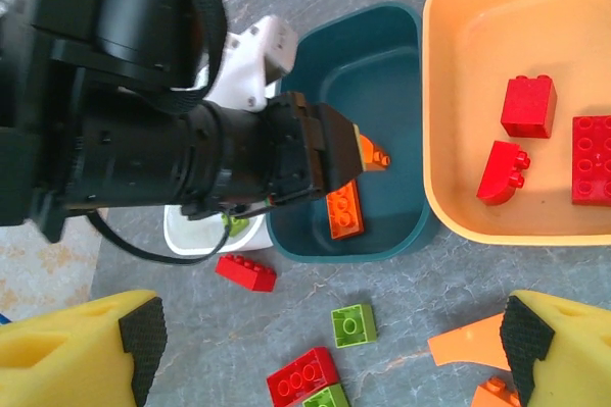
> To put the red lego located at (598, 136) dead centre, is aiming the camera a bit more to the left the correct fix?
No.
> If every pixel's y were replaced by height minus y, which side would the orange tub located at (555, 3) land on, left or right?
Right.
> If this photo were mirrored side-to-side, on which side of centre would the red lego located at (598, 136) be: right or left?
Left.
